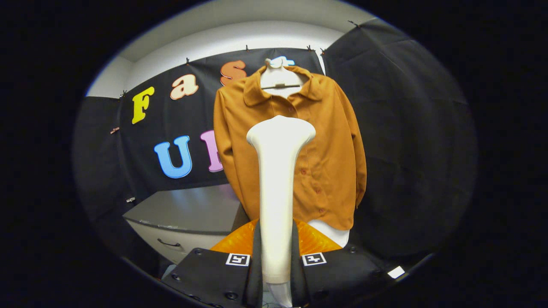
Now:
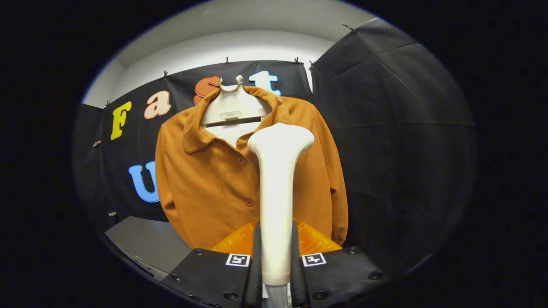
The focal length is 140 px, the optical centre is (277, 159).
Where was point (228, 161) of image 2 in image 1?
[282, 110]
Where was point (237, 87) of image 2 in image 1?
[281, 65]
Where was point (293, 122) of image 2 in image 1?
[323, 89]
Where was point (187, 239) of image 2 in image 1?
[240, 179]
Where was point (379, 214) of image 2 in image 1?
[390, 176]
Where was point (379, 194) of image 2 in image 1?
[389, 157]
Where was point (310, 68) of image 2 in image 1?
[321, 54]
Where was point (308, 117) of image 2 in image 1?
[332, 88]
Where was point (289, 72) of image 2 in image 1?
[303, 58]
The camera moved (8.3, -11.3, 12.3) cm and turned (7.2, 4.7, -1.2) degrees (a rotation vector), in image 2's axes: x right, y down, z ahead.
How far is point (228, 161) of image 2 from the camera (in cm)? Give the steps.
In image 1: (282, 110)
Lens distortion: too large to triangulate
Depth: about 27.3 cm
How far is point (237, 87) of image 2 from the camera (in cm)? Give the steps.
In image 1: (281, 65)
Lens distortion: too large to triangulate
Depth: about 30.0 cm
